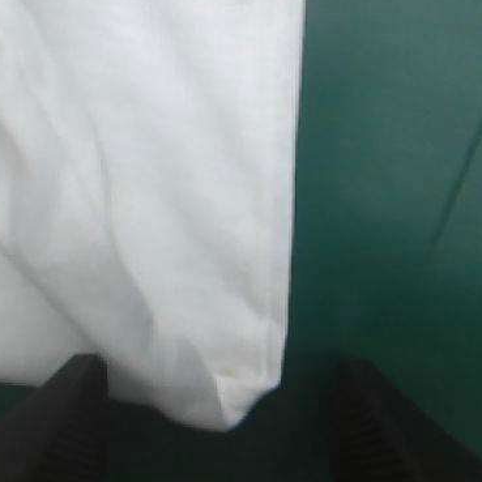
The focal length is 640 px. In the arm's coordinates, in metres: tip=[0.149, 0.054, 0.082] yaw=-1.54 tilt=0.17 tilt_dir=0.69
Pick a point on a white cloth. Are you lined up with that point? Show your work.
White cloth: pixel (45, 136)
Spot straight below the gripper: (221, 397)
Offset right in the image ≈ -0.033 m
Offset up in the image ≈ 0.049 m
Image right, in the arm's axes = (cos(yaw), sin(yaw)) = (cos(-1.54), sin(-1.54)) = (0.031, -1.000)
Image up, in the arm's axes = (-sin(yaw), cos(yaw)) = (1.000, 0.031)
Move = offset right × image right + offset up × image up = -0.033 × (0.031, -1.000) + 0.049 × (1.000, 0.031) = (0.048, 0.035) m
New position = tip + move = (0.149, 0.054) + (0.048, 0.035) = (0.197, 0.089) m
Distance to move = √(0.048² + 0.035²) = 0.059 m
Lined up (within 0.02 m)? 0.059 ≥ 0.02, so no
